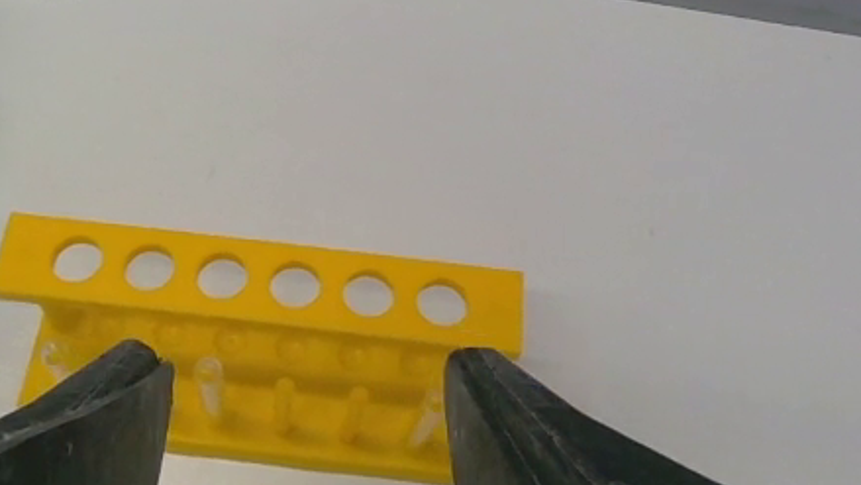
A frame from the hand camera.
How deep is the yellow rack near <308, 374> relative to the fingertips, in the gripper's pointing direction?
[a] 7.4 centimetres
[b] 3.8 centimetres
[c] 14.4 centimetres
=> [c] 14.4 centimetres
